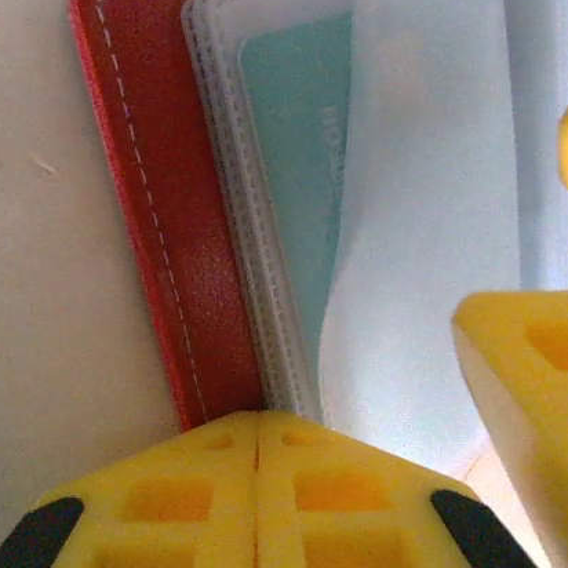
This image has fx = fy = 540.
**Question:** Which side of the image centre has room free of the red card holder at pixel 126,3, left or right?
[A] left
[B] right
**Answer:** [B]

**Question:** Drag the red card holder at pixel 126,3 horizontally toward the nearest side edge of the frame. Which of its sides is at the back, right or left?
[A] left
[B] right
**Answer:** [B]

